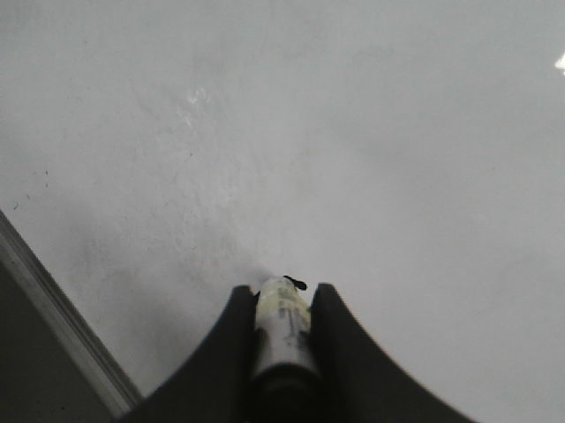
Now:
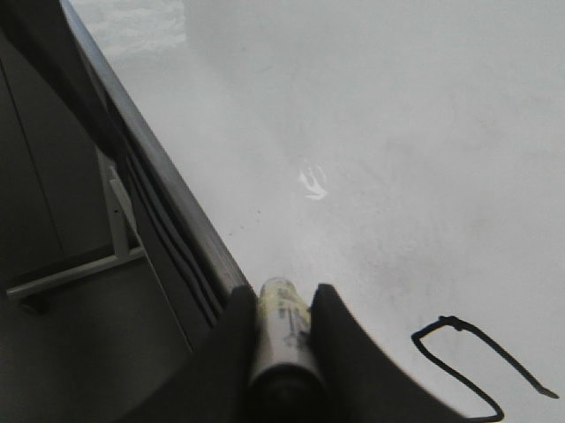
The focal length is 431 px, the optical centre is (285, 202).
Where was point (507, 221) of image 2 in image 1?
[338, 146]
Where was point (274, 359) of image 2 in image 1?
moved
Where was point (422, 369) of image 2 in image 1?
hidden
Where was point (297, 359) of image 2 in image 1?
moved
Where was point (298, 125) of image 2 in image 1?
[77, 43]
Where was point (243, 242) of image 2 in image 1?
[31, 215]
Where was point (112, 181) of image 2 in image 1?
out of view
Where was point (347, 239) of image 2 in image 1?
[157, 194]
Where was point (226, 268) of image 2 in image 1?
[14, 253]
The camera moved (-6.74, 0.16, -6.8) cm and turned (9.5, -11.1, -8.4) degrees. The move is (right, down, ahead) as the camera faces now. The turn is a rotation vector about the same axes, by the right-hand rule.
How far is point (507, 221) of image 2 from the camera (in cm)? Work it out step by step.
In image 1: (338, 146)
Lens distortion: small
Corrected for the turn = (338, 146) rotated by (-9.5, 11.1, 8.4) degrees = (428, 232)
Shift in x = 428 - 507 = -79 px
Pixels from centre = 428 - 285 = 143 px
Depth = (focal length * move right - pixels from centre * move ahead) / shift = (431 * (-6.74) - 143 * (-6.8)) / (-79) = (-2904.94 - (-972.4)) / (-79) = -1932.54 / (-79) = 24.5 cm
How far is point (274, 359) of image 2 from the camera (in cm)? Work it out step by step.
In image 1: it moved, so can't triangulate
Depth by eye ~ 8.7 cm
